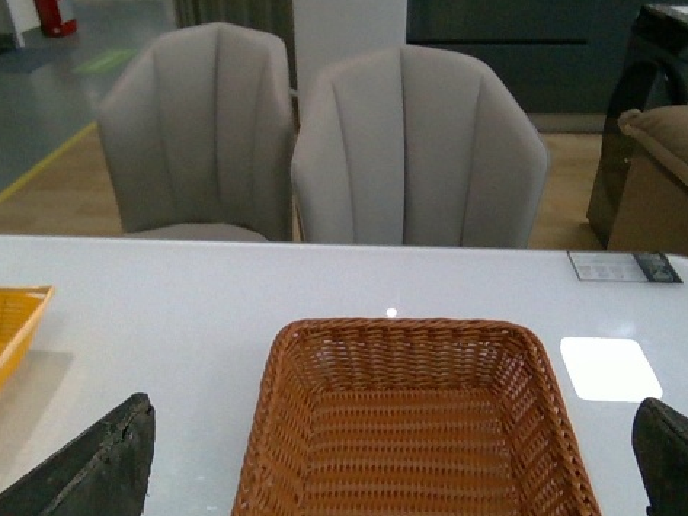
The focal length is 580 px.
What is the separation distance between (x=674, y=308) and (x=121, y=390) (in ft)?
2.141

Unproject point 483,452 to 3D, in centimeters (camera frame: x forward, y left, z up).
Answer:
(49.0, -12.0, -16.8)

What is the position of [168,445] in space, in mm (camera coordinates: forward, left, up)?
(521, 161, -171)

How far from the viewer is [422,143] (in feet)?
3.453

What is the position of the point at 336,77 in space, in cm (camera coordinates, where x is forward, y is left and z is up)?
(103.0, 1.3, 31.6)

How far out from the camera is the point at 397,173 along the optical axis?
1.077 meters

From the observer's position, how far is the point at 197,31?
4.190 ft

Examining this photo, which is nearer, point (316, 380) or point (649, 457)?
point (649, 457)

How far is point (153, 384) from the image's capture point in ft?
1.940

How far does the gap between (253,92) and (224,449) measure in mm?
888

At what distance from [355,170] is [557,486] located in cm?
74.3

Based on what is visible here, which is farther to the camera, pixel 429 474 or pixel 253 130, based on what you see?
pixel 253 130

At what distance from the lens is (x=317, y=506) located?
44.9 cm

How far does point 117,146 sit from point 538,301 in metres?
1.055

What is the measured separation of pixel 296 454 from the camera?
1.560 ft

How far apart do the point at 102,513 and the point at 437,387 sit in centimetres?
49.9

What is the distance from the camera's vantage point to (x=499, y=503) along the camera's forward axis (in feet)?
1.469

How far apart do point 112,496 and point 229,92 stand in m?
1.270

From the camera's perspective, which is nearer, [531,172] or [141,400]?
[141,400]

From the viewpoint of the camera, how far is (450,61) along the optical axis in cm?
101.9

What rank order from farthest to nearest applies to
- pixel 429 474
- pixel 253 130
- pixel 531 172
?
pixel 253 130 → pixel 531 172 → pixel 429 474

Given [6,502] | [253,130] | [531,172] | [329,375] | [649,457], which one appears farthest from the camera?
[253,130]

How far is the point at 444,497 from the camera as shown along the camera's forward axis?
45.3 cm
